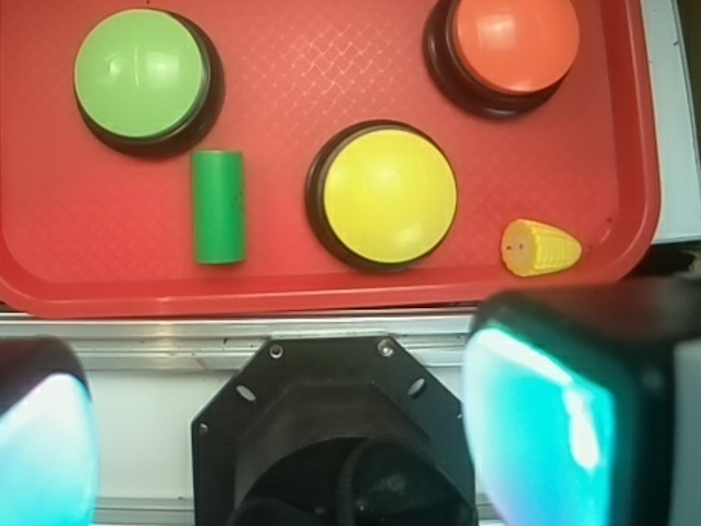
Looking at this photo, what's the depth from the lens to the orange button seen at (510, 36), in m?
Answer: Looks like 0.275 m.
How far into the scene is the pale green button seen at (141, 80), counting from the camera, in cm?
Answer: 28.1 cm.
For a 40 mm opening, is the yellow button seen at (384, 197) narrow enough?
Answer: No
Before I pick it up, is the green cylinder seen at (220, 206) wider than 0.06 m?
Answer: No
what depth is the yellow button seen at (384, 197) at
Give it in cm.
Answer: 27.3 cm from the camera.
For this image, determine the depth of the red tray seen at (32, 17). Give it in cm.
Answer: Close to 30.8 cm.
